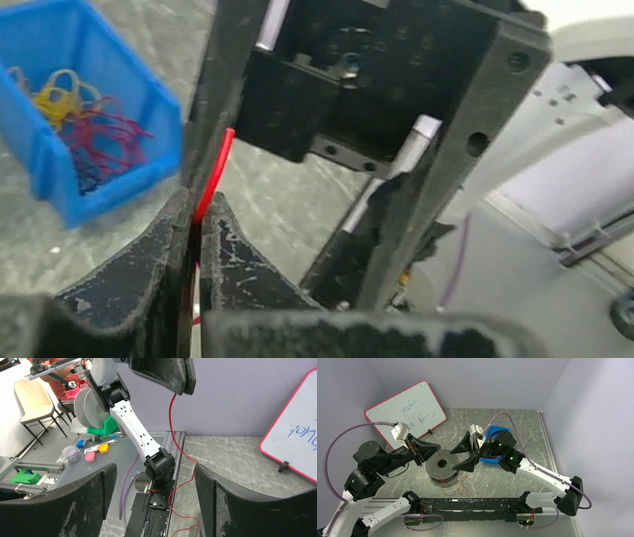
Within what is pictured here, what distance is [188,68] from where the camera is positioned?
0.800 metres

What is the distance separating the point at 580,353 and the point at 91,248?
25.38 inches

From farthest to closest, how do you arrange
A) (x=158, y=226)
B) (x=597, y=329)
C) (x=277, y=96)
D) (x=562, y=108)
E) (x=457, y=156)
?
1. (x=597, y=329)
2. (x=562, y=108)
3. (x=277, y=96)
4. (x=457, y=156)
5. (x=158, y=226)

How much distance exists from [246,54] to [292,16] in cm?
3.5

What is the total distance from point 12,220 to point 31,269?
5.9 cm

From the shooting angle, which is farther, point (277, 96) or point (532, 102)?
point (532, 102)

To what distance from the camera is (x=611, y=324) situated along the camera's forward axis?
885 mm

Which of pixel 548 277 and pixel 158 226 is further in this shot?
pixel 548 277

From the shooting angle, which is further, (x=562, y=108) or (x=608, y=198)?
(x=608, y=198)

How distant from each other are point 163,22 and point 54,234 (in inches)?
15.95

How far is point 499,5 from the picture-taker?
12.54 inches

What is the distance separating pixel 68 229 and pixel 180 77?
294 millimetres

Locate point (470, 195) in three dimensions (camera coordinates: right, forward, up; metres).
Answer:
(0.149, 0.598, -0.015)

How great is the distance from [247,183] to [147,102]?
17.4 cm

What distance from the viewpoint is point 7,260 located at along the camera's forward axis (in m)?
0.527

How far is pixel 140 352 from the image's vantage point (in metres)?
0.045

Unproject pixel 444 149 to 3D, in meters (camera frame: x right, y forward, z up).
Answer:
(0.046, 0.220, 0.011)

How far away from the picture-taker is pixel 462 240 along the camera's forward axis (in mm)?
846

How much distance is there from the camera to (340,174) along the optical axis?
32.14 inches

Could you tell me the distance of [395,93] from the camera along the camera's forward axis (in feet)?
0.794

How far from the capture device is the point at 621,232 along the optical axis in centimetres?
85.4

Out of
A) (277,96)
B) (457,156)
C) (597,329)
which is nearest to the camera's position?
(457,156)

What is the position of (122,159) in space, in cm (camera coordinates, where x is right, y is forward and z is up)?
(-23.2, 65.2, 2.3)
